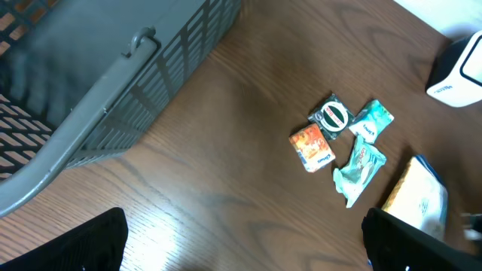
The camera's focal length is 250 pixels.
Question: Determine the 3D coordinates of the package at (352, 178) in the camera frame, defined as x right, y down, z forward, and express them in inches.
Answer: (7.8, 3.0, 17.4)

